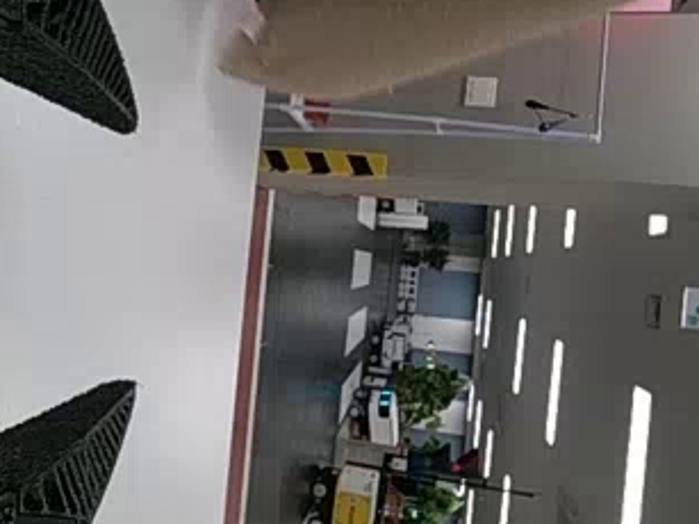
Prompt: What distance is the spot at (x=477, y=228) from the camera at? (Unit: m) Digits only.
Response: 10.201

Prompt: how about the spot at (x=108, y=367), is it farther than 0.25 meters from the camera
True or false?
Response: true

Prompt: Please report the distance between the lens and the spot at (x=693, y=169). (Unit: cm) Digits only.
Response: 192.2

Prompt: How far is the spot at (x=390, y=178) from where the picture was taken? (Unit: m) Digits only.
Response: 2.206

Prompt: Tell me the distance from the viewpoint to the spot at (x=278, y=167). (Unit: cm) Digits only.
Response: 224.4

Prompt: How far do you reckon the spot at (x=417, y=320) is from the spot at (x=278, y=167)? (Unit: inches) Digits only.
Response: 330.5

